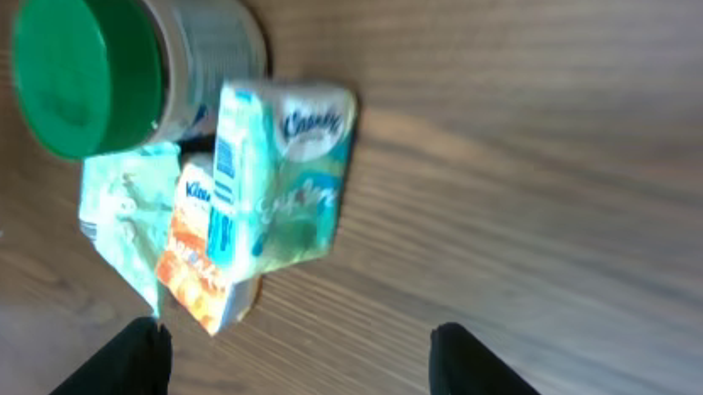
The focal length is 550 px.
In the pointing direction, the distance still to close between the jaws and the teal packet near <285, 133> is 10.8 cm.
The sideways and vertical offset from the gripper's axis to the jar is 6.3 cm left and 2.3 cm up.
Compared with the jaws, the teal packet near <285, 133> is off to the left.
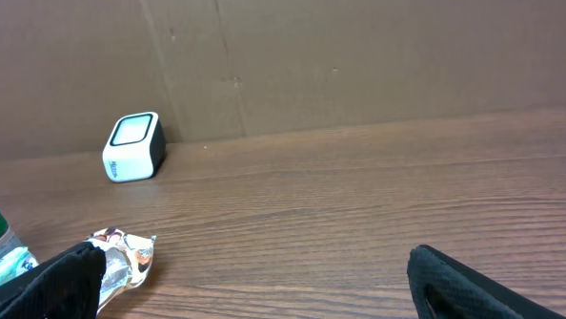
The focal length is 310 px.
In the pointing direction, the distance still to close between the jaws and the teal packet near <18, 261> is 17.7 cm.
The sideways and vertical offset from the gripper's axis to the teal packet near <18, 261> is 26.6 cm left and 18.1 cm down.
